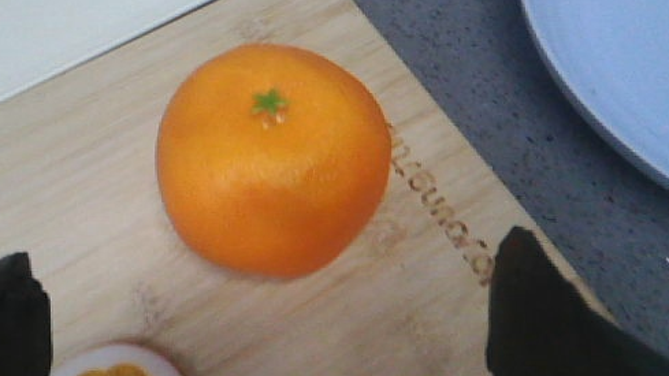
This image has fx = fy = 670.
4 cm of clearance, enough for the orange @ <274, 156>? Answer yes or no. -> no
